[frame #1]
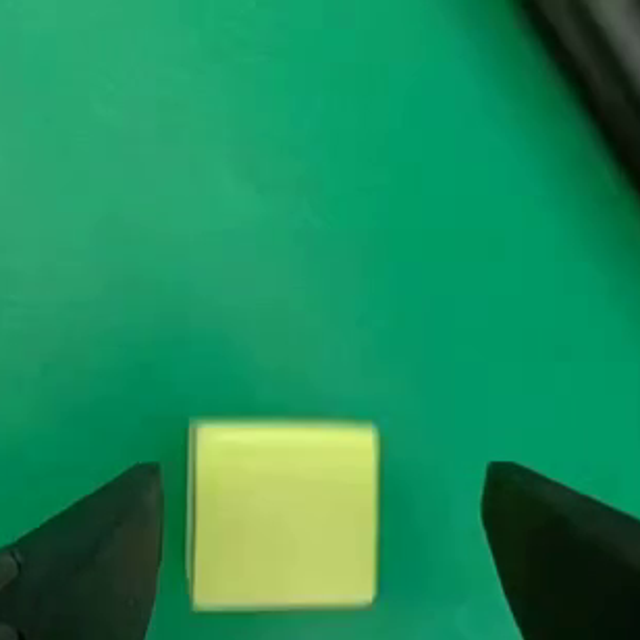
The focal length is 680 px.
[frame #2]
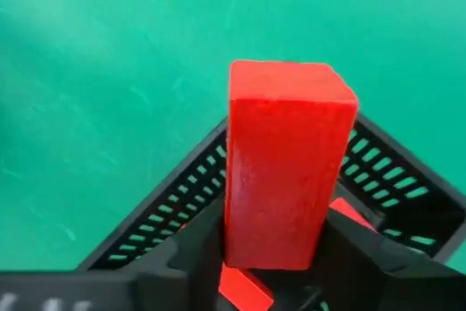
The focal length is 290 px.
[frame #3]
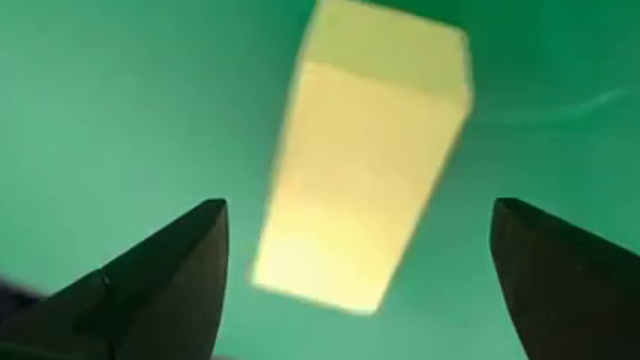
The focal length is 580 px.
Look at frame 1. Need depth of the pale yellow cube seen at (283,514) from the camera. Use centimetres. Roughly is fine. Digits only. 11
